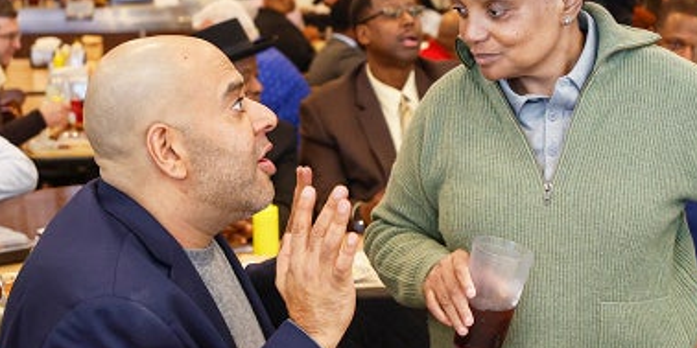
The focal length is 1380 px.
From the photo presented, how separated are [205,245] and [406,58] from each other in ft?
10.0

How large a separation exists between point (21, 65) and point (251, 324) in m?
8.29

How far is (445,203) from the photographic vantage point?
102 inches

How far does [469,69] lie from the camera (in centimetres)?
266

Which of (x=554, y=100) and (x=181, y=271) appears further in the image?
(x=554, y=100)

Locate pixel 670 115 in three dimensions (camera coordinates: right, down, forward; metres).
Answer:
(0.59, -0.11, 2.50)

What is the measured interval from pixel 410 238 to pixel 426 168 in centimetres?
14

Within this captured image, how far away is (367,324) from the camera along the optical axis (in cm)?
392

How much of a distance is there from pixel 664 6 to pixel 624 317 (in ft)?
11.2

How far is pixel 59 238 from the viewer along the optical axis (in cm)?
195

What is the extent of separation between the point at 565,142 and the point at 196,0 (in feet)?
38.6

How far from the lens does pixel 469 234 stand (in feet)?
8.28

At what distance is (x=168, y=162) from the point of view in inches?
79.3

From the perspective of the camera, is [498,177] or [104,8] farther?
[104,8]

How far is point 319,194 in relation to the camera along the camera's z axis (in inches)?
189

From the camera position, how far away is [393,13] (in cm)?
516

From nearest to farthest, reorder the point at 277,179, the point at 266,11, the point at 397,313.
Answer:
the point at 397,313, the point at 277,179, the point at 266,11

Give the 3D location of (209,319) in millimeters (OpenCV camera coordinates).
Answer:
(-200, 210, 1986)

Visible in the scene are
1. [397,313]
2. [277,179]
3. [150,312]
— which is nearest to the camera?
[150,312]

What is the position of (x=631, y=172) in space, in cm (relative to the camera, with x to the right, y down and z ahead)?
(51, 0, 246)

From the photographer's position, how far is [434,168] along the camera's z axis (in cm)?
264

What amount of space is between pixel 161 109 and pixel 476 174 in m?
0.75
